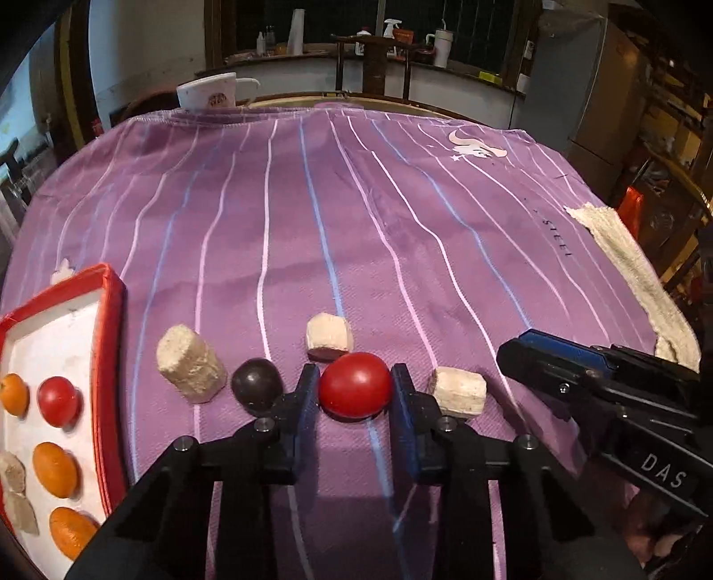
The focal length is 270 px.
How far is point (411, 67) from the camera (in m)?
1.04
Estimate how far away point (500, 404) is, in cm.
12.7
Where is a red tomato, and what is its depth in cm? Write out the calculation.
Position in the image: (355, 385)
Edge pixels: (355, 352), (355, 419)
Size in the image = 419 - 352 = 67 px
Physical size ~ 2.9 cm
Distance from the camera = focal length * physical size / size in the image = 270 * 2.9 / 67 = 11.7 cm
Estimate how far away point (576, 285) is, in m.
0.19
